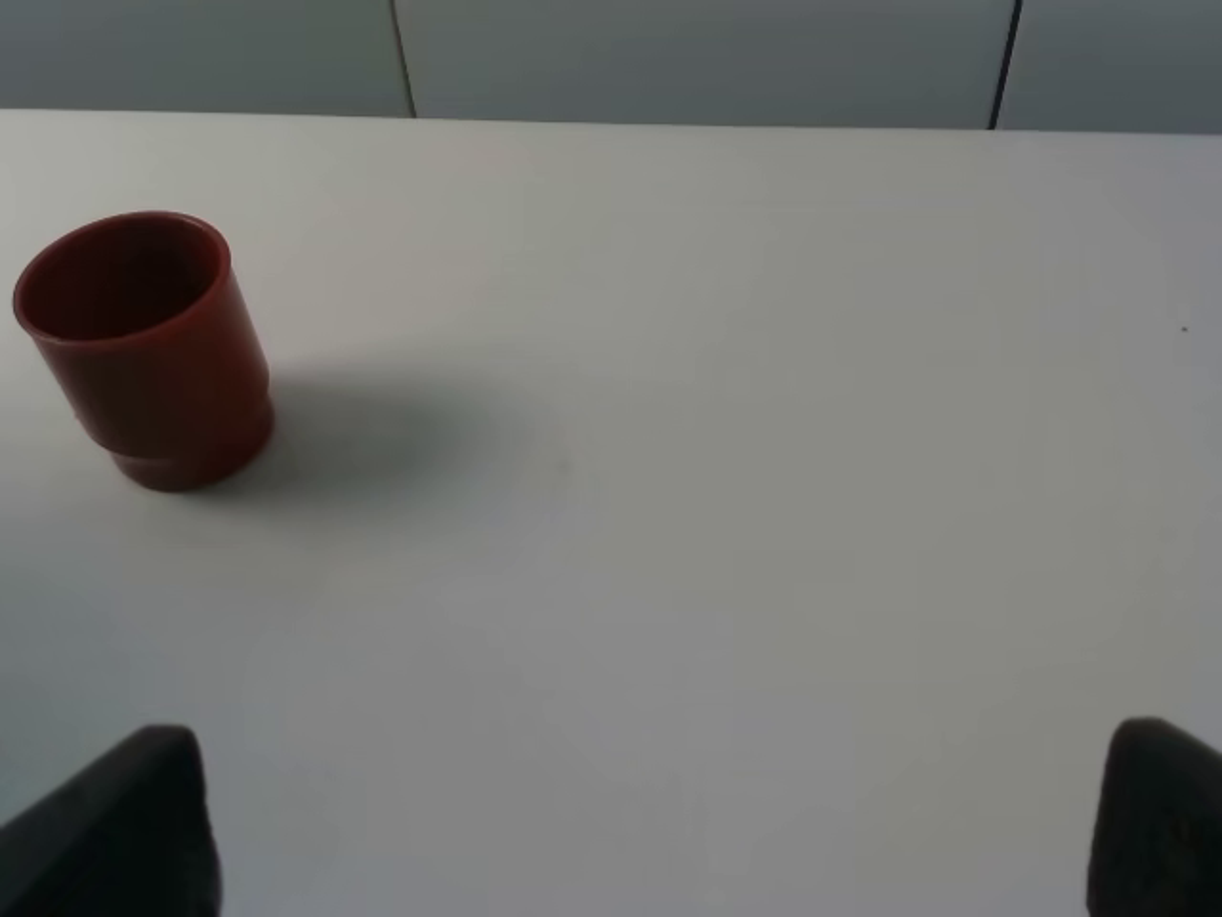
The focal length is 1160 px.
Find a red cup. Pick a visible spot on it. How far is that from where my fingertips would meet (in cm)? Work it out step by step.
Where the fingertips would meet: pixel (639, 749), depth ≈ 12.0 cm
Red cup: pixel (128, 304), depth ≈ 44.8 cm
Forward = object depth - fingertip depth = 44.8 - 12.0 = 32.8 cm
Right of the fingertips ≈ -18.8 cm
Down from the fingertips ≈ -8.9 cm
Total distance = √(forward² + right² + down²) = √(32.8² + (-18.8)² + (-8.9)²) = 38.8 cm
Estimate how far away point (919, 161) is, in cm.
58.4
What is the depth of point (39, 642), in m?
0.41
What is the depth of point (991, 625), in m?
0.41
